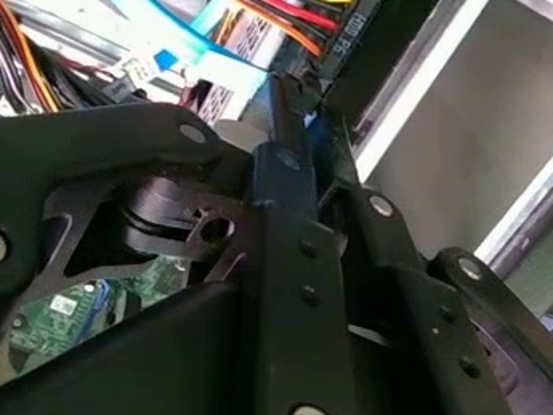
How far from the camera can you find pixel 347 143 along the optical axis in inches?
5.69

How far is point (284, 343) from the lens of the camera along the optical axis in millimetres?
75

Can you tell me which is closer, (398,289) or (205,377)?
(205,377)

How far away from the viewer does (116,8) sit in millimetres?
296

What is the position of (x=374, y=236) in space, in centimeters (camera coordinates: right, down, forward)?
(1.7, 0.5, 11.5)

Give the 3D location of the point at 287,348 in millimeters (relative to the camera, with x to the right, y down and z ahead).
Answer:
(1, 16, 74)

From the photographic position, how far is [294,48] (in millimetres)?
165

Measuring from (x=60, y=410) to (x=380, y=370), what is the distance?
0.148 feet

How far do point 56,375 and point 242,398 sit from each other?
20mm

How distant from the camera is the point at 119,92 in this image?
0.857 ft

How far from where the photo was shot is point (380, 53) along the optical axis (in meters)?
0.162

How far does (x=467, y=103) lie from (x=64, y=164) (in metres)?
0.202

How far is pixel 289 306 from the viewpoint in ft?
0.265

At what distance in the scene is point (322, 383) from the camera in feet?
0.237

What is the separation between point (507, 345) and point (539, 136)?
0.108 m

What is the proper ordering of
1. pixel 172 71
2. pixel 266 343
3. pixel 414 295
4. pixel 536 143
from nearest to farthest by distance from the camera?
pixel 266 343 < pixel 414 295 < pixel 536 143 < pixel 172 71

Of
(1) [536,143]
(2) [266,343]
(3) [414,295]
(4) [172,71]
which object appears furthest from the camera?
(4) [172,71]

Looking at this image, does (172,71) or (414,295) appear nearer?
(414,295)

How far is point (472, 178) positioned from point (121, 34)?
0.587 feet

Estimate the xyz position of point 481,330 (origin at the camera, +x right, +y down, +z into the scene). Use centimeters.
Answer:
(3.5, 2.1, 11.3)

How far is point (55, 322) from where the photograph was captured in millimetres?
372

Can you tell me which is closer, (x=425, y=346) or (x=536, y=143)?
(x=425, y=346)
